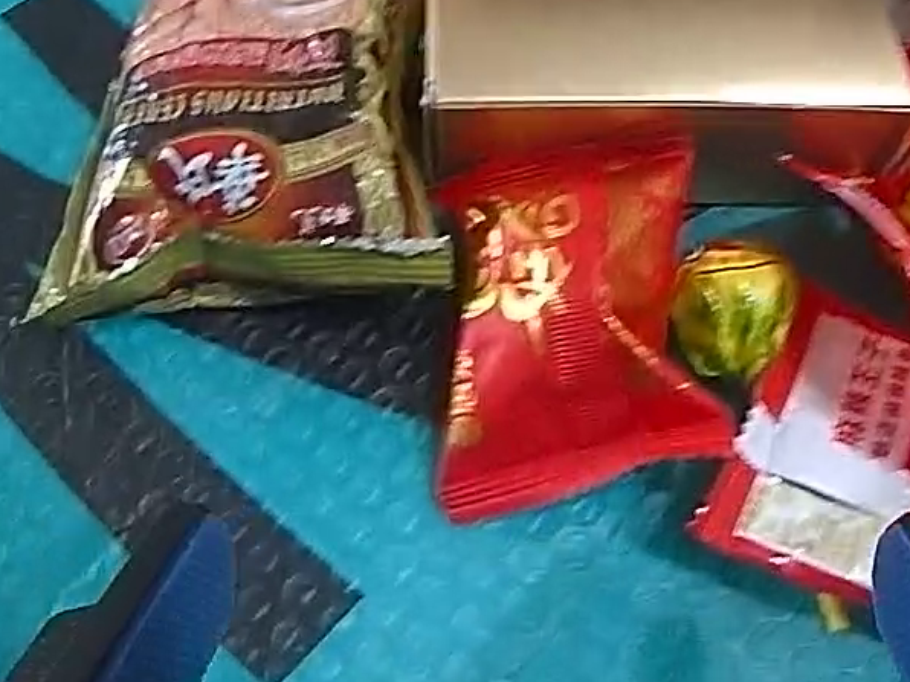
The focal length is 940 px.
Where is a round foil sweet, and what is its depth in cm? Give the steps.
Pixel: (733, 312)
Opposite edges: (672, 297), (789, 326)
Size in pixels = √((789 - 672)² + (326 - 297)²) = 121 px
Physical size ≈ 2.2 cm
Depth = focal length · physical size / size in pixels = 940 · 2.2 / 121 = 17.1 cm
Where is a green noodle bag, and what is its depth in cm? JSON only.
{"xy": [245, 144], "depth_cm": 16.7}
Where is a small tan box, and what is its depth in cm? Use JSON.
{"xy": [672, 52], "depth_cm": 17.8}
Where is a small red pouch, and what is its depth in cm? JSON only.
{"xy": [565, 342], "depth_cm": 15.5}
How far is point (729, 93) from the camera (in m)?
0.175
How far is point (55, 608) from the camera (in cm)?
14.1
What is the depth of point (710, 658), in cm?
15.2
